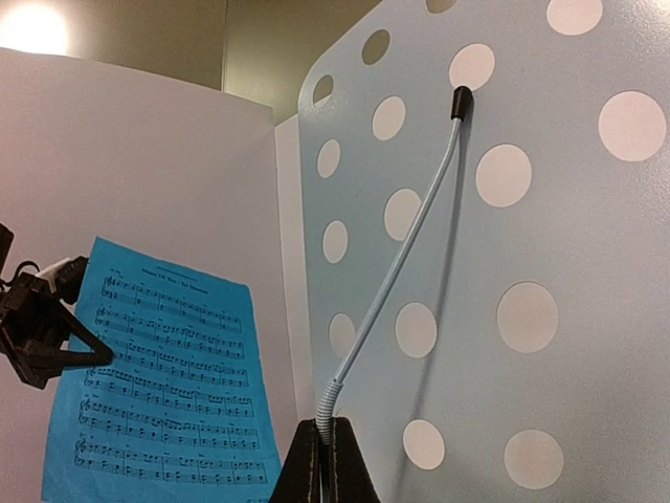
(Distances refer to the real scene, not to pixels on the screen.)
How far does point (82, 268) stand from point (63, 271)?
0.070 feet

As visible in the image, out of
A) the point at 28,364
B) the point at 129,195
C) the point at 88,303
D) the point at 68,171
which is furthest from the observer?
the point at 129,195

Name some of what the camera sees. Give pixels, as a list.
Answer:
- wire page-holder (403,252)

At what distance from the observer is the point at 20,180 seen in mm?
381

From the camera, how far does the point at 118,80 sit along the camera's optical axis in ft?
1.646

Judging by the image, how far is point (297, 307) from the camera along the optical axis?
673 millimetres

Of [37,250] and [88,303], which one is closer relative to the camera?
[88,303]

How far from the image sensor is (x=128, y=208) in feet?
1.646

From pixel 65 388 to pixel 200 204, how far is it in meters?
0.415

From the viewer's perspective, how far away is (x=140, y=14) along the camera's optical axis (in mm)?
828

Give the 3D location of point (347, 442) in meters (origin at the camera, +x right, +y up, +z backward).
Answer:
(0.005, -0.045, -0.078)

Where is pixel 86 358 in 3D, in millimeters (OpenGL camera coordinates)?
(-207, -91, -252)

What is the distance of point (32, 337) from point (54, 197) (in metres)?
0.280

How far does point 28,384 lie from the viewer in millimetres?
246

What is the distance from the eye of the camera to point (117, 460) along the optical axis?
214mm

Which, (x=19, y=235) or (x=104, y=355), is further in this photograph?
(x=19, y=235)

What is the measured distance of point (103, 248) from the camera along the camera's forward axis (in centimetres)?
33.6

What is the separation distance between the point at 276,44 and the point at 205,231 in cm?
58.8
